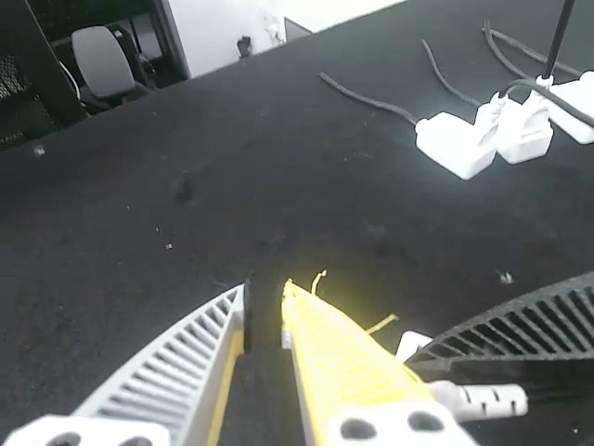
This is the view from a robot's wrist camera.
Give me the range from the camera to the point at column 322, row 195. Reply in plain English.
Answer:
The distance from the camera to the point at column 322, row 195 is 29.0cm.
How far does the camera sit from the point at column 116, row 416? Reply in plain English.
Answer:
From the viewpoint of this photo, the point at column 116, row 416 is 7.7cm away.
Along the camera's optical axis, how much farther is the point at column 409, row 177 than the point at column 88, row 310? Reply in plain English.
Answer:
The range offset of the point at column 409, row 177 beyond the point at column 88, row 310 is 4.6cm.
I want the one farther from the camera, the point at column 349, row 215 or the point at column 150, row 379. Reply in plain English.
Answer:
From the camera's viewpoint, the farther of the point at column 349, row 215 and the point at column 150, row 379 is the point at column 349, row 215.
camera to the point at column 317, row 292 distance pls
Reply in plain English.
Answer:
From the lens, the point at column 317, row 292 is about 24.1cm away.
